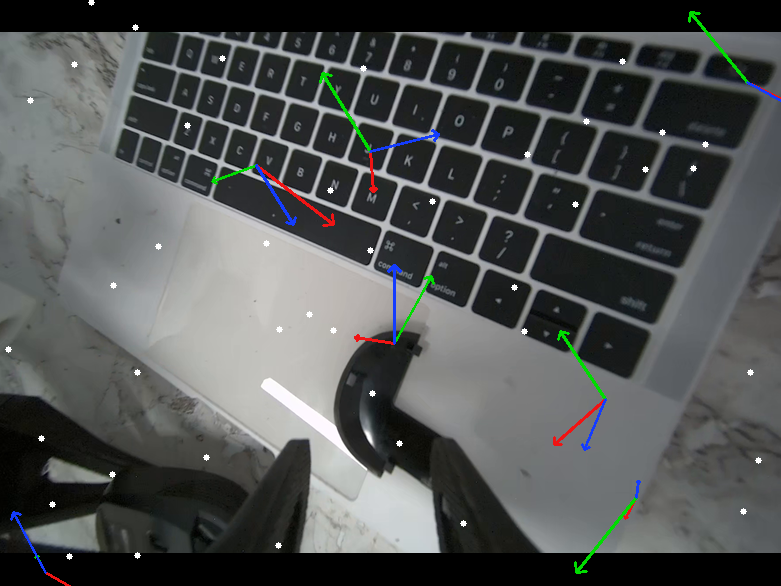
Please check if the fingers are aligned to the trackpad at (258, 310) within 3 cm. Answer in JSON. {"value": false}
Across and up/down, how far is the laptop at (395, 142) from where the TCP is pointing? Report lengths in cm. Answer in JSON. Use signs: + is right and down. {"right_cm": 0.8, "down_cm": -8.4}
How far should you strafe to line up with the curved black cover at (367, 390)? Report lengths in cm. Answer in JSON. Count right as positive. {"right_cm": -0.3}
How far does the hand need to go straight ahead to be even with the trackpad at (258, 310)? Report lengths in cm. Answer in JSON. {"value_cm": 6.4}
